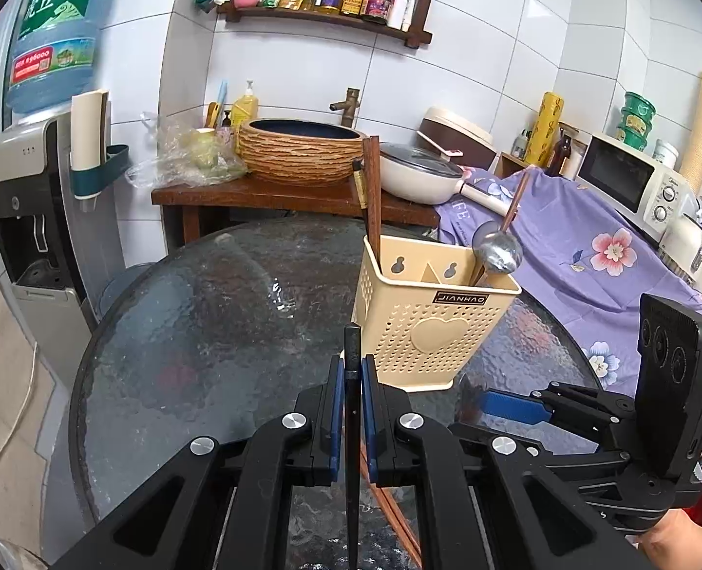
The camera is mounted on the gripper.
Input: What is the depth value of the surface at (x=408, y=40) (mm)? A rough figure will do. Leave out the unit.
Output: 804
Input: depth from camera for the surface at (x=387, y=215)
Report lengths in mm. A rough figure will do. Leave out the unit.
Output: 782
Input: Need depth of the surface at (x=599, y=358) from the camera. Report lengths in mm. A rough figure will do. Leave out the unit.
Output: 556
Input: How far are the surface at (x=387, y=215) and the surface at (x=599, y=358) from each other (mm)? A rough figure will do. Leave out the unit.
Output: 702
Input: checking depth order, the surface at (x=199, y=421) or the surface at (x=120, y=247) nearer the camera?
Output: surface at (x=199, y=421)
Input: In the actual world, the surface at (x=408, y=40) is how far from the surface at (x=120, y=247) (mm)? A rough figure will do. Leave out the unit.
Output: 1218
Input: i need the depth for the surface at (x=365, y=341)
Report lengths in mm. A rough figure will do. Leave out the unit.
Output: 260
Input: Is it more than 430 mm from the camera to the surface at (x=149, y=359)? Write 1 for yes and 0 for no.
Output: 0
